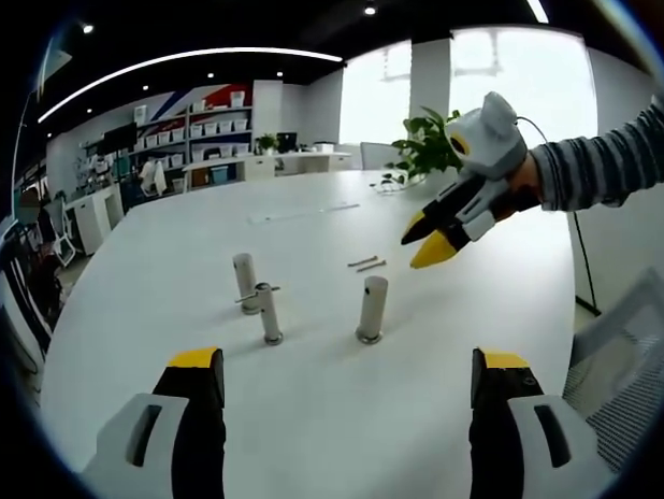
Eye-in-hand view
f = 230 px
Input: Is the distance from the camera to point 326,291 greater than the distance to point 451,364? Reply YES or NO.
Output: YES.
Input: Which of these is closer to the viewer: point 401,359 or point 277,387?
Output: Point 277,387.
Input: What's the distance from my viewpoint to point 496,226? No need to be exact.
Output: 0.54 m.
